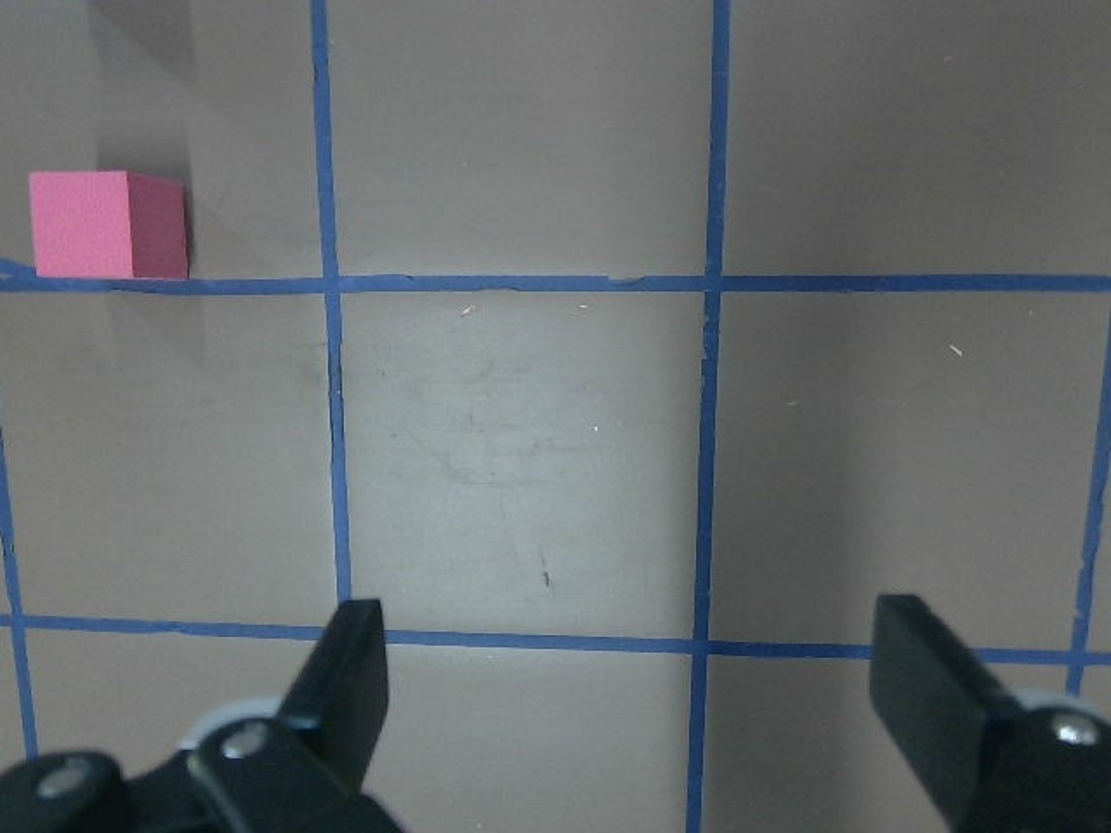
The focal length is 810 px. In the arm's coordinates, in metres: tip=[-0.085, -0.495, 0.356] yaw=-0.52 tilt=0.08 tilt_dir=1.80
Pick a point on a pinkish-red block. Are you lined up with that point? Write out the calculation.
Pinkish-red block: at (101, 224)
Going straight down, the gripper lands at: (633, 391)
Offset right in the image: about -0.302 m
Offset up in the image: about 0.106 m
Image right, in the arm's axes = (cos(yaw), sin(yaw)) = (cos(-0.52), sin(-0.52)) = (0.868, -0.497)
Image up, in the arm's axes = (-sin(yaw), cos(yaw)) = (0.497, 0.868)
Move = offset right * image right + offset up * image up = -0.302 * (0.868, -0.497) + 0.106 * (0.497, 0.868) = (-0.209, 0.242) m
New position = tip + move = (-0.085, -0.495) + (-0.209, 0.242) = (-0.294, -0.253) m
Distance to move = sqrt((-0.209)^2 + 0.242^2) = 0.320 m
Lined up (within 0.02 m)? 0.320 >= 0.02, so no
